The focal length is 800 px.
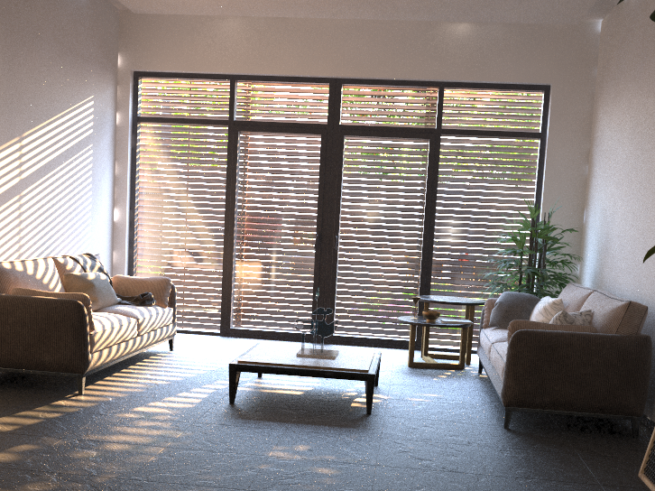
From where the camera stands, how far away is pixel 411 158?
8.87m

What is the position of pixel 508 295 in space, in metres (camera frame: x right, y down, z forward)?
(1.62, 0.45, 7.17)

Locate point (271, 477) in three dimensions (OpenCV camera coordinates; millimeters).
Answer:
(-289, 1189, 4008)

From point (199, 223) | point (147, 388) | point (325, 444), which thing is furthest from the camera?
point (199, 223)

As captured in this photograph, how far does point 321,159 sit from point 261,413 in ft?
13.4

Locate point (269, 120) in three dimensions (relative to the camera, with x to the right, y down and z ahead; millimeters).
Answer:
(-648, -1380, 9036)

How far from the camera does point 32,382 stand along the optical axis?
6.01 metres

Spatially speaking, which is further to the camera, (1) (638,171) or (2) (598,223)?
(2) (598,223)

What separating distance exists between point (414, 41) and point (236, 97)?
6.67ft

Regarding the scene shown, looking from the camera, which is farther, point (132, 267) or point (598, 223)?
point (132, 267)

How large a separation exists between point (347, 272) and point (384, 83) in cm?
208

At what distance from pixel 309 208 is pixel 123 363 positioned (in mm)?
2946

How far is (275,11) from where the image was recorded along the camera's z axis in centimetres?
826

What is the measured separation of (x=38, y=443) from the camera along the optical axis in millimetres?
4392

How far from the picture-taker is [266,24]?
885 centimetres

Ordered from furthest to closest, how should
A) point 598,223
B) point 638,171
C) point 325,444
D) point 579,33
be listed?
point 579,33 → point 598,223 → point 638,171 → point 325,444

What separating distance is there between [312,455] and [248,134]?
5267 mm

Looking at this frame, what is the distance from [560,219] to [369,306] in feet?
7.38

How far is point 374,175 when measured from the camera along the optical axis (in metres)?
8.91

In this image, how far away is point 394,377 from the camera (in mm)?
7034

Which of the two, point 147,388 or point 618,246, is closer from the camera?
point 147,388

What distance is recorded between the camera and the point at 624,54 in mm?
7359

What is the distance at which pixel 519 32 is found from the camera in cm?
856
